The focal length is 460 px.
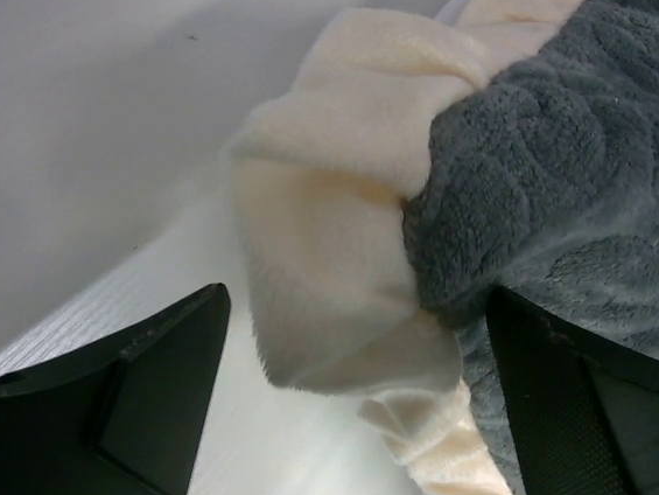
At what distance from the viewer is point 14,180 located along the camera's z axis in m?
0.131

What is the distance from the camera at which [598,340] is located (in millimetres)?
94

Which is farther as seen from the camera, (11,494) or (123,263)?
(123,263)

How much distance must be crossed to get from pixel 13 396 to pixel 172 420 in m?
0.052

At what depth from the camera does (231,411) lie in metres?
0.204

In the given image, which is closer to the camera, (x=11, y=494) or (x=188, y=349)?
(x=11, y=494)

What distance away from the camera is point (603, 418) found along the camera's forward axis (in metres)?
0.075

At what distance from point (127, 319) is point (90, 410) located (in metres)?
0.091

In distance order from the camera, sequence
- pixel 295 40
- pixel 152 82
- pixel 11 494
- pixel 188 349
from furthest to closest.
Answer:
pixel 295 40 > pixel 152 82 > pixel 188 349 > pixel 11 494

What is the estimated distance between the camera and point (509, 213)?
124 mm

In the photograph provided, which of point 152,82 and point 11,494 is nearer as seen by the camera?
point 11,494

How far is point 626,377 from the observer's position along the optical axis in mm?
73

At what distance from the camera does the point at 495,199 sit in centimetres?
12.4

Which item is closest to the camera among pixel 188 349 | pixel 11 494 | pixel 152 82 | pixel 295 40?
pixel 11 494

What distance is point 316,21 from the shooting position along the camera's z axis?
197mm

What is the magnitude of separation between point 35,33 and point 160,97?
0.038 meters

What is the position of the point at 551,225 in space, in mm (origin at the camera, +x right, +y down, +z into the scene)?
(65, -6, 130)

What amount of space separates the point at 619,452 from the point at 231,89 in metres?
0.162

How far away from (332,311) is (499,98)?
0.275 ft

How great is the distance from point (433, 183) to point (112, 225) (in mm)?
104

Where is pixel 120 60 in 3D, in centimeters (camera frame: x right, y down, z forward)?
(-6.6, -5.9, 14.4)

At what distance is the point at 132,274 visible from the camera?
0.160m

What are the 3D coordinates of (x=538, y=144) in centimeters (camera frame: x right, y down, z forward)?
(6.3, -3.1, 13.4)
